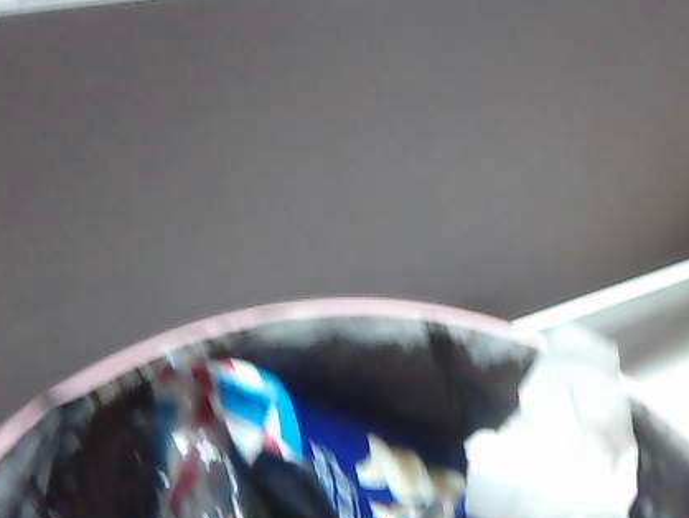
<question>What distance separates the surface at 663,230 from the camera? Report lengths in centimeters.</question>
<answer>71.4 centimeters</answer>
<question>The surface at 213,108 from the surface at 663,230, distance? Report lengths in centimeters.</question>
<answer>46.9 centimeters</answer>
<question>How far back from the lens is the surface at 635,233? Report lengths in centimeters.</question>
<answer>69.9 centimeters</answer>
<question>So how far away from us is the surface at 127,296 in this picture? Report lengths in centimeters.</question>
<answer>50.0 centimeters</answer>
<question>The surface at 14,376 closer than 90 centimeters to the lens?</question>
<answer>Yep</answer>
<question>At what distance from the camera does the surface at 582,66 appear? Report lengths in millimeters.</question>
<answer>570 millimeters</answer>
